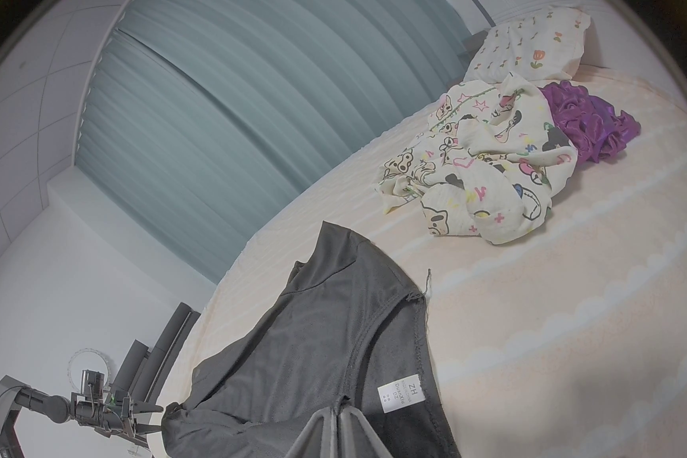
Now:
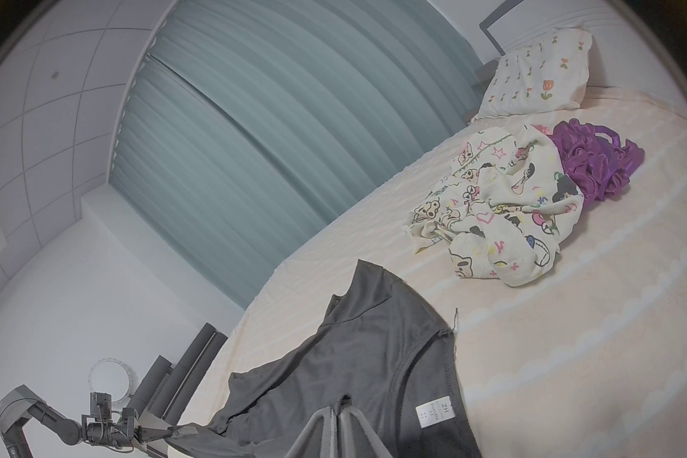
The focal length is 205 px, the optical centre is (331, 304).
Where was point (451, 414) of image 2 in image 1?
[420, 397]
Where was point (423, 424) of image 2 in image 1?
[386, 408]
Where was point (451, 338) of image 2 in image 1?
[422, 303]
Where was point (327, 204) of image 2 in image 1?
[301, 173]
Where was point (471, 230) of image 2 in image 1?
[448, 179]
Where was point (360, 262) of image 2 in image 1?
[325, 224]
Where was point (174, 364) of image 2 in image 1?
[151, 347]
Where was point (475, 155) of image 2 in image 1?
[454, 108]
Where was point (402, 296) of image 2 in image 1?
[368, 257]
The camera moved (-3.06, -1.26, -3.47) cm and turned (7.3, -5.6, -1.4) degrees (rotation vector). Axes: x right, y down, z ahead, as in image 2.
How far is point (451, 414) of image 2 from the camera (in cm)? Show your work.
Same point in image 1: (420, 397)
Lens distortion: too large to triangulate
Depth ≈ 14.9 cm
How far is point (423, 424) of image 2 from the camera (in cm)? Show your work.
Same point in image 1: (386, 408)
Lens distortion: too large to triangulate
Depth ≈ 15.7 cm
